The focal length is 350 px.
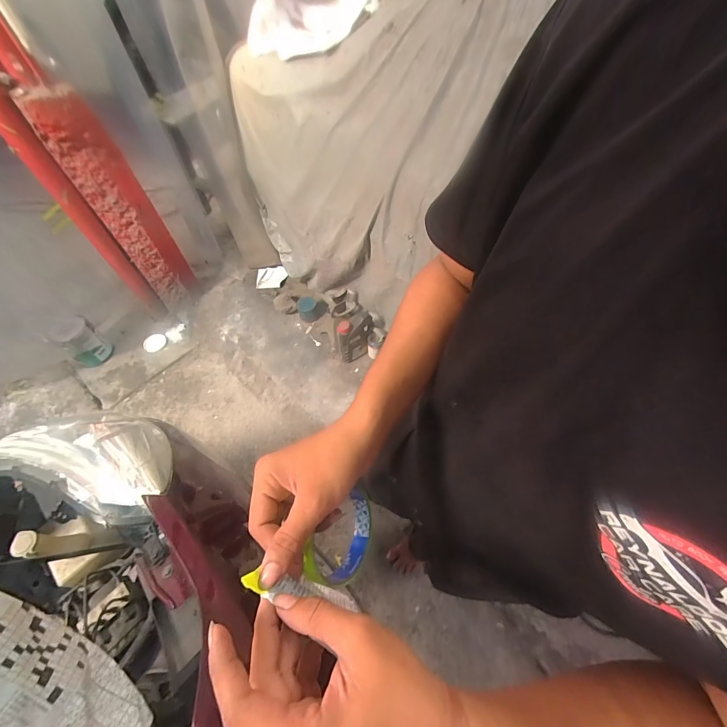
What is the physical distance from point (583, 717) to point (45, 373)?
2.182m

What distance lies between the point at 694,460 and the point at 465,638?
133.8 centimetres

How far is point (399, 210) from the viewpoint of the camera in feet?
3.664

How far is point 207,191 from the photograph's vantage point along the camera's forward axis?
205.5 cm

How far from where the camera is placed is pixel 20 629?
23.7 cm

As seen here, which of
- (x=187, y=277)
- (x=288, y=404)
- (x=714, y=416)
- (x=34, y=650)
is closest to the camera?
(x=714, y=416)

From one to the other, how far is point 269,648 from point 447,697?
11.1 cm

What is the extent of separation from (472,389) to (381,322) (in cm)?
133.4

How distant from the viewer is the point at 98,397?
1.629m

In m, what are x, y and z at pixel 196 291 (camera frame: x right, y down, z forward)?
(-0.888, -0.381, 1.843)

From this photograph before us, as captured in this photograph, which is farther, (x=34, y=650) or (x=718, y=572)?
(x=34, y=650)

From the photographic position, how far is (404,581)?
50.72 inches

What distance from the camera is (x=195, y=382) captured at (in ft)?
5.439

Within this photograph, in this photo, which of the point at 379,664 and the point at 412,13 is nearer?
the point at 379,664

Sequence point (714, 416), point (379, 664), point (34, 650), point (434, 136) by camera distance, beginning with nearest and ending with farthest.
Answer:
point (714, 416)
point (379, 664)
point (34, 650)
point (434, 136)

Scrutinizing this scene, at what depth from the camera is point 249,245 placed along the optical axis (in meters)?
1.822

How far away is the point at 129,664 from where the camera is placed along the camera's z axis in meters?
0.497

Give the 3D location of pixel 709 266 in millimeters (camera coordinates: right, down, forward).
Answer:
(144, -40, 144)

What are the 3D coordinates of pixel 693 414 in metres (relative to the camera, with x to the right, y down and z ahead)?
(0.153, 0.024, 0.161)

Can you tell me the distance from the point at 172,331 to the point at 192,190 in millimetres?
856

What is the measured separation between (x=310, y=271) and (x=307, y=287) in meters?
0.283

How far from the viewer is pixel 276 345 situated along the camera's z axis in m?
1.718

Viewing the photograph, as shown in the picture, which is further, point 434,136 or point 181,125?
point 181,125
